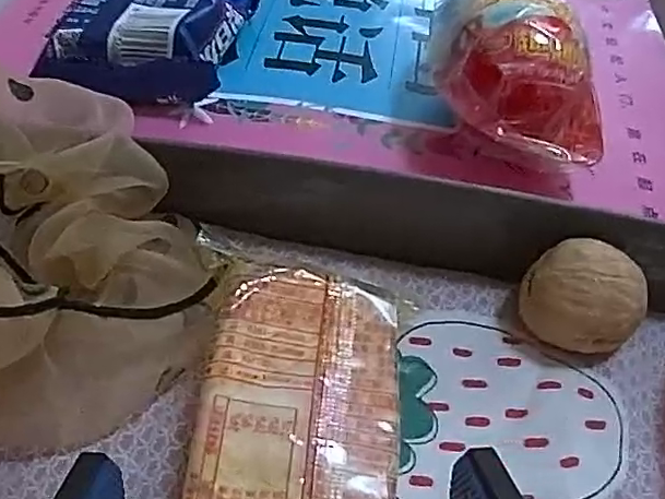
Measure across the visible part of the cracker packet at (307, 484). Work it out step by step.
Actual size ≈ 3.9 cm
Endpoints: (179, 487), (397, 483)
Size in pixels = √((397 - 179)² + (487 - 483)²) = 218 px
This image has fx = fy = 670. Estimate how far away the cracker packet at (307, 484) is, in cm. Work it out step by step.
Depth = focal length × actual size / size in pixels = 670 × 3.9 / 218 = 12.0 cm
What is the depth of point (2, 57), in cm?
23.3
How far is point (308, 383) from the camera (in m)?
0.128
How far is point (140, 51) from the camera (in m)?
0.199
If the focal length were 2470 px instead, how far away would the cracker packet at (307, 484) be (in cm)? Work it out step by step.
Depth = focal length × actual size / size in pixels = 2470 × 3.9 / 218 = 44.2 cm
